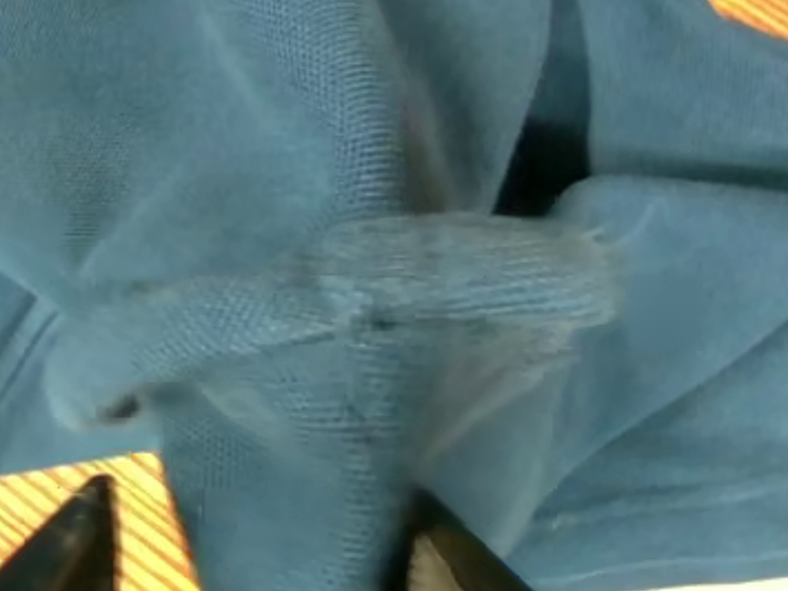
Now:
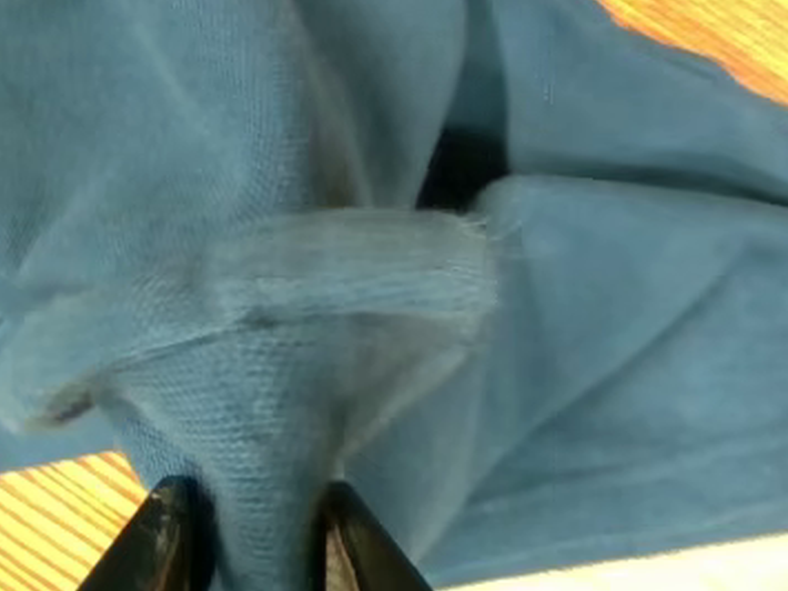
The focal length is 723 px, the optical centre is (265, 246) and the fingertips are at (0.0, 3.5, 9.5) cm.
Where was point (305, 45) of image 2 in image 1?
[388, 41]
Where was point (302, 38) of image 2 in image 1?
[385, 34]
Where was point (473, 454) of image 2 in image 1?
[545, 466]
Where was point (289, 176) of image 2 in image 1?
[374, 186]
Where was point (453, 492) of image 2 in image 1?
[524, 504]
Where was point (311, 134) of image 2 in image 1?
[399, 140]
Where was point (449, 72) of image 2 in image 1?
[534, 65]
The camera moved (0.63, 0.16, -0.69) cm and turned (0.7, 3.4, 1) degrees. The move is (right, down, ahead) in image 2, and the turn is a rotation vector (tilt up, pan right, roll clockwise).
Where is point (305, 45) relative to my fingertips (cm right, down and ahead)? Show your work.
Same point in image 1: (388, 41)
Lens distortion: small
Corrected for the turn = (388, 41) rotated by (-0.7, -3.4, -1) degrees = (340, 50)
Shift in x = 340 - 305 = 35 px
Pixels from centre = 340 - 265 = 75 px
Depth = (focal length * move right - pixels from centre * move ahead) / shift = (723 * 0.63 - 75 * (-0.69)) / 35 = (455.49 - (-51.75)) / 35 = 507.24 / 35 = 14.5 cm
Right of the camera = (x - centre x) * depth / focal length = (305 - 265) * 14.5 / 723 = 0.8 cm
Down from the camera = (y - centre y) * depth / focal length = (45 - 246) * 14.5 / 723 = -4.0 cm
Offset = (right, down, depth) - fingertips = (0.8, -4.0, 14.5) - (0.0, 3.5, 9.5) = (0.8, -7.5, 5.0) cm
Between the fingers? no
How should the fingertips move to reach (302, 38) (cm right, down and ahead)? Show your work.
Same point in image 1: (385, 34)
Lens distortion: small
Corrected for the turn = (385, 34) rotated by (-0.7, -3.4, -1) degrees = (337, 44)
Shift in x = 337 - 302 = 35 px
Pixels from centre = 337 - 265 = 72 px
Depth = (focal length * move right - pixels from centre * move ahead) / shift = (723 * 0.63 - 72 * (-0.69)) / 35 = (455.49 - (-49.68)) / 35 = 505.17 / 35 = 14.4 cm
Right of the camera = (x - centre x) * depth / focal length = (302 - 265) * 14.4 / 723 = 0.7 cm
Down from the camera = (y - centre y) * depth / focal length = (38 - 246) * 14.4 / 723 = -4.1 cm
Offset = (right, down, depth) - fingertips = (0.7, -4.1, 14.4) - (0.0, 3.5, 9.5) = (0.7, -7.6, 4.9) cm
Between the fingers? no
